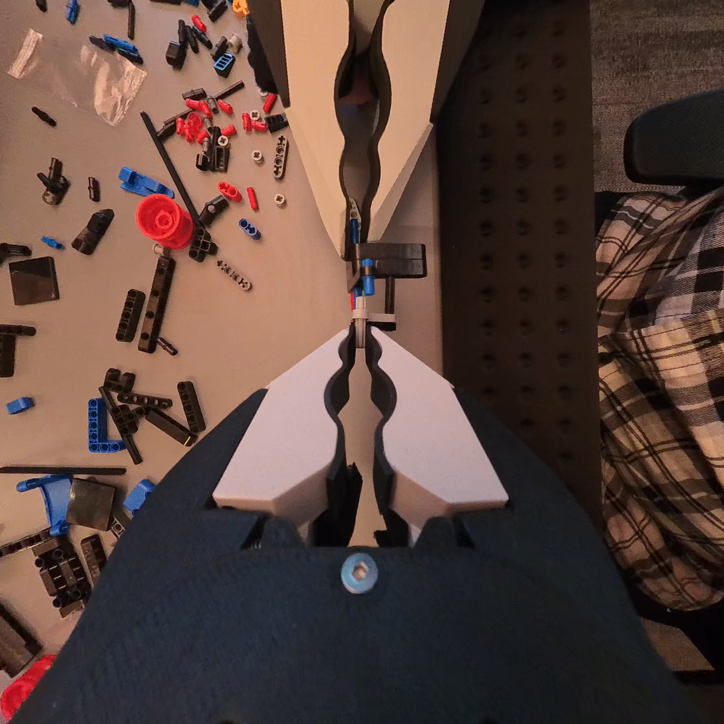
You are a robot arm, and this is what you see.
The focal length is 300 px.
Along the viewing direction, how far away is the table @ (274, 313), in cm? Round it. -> Around 22 cm.
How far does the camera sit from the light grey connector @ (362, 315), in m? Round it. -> The camera is 0.14 m from the light grey connector @ (362, 315).
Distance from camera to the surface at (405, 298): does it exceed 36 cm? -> Nope.
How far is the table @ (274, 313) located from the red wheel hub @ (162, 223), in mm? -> The distance is about 99 mm.
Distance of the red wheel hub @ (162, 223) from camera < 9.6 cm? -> Nope.
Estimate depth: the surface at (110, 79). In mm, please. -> 223 mm, roughly.
